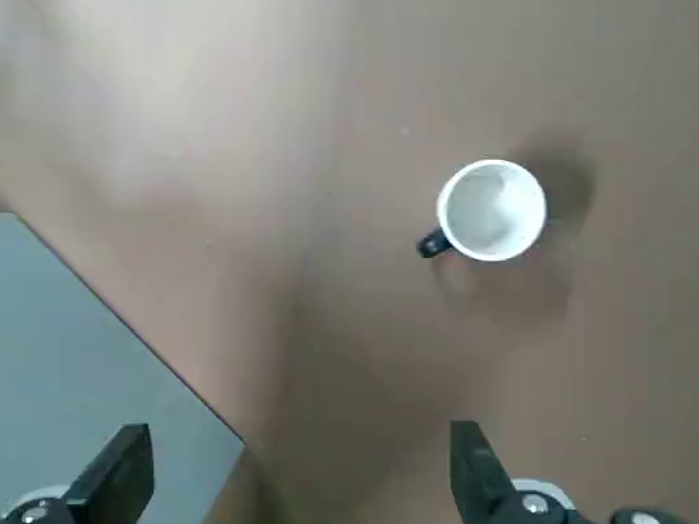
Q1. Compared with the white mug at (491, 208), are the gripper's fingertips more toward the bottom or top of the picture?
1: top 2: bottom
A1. 2

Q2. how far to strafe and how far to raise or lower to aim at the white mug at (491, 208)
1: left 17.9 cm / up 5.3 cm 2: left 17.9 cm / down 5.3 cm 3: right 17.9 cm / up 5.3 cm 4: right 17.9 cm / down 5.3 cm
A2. 3

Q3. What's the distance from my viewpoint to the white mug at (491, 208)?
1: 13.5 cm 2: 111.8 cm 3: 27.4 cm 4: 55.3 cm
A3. 4

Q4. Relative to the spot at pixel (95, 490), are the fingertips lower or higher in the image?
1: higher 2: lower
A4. 1

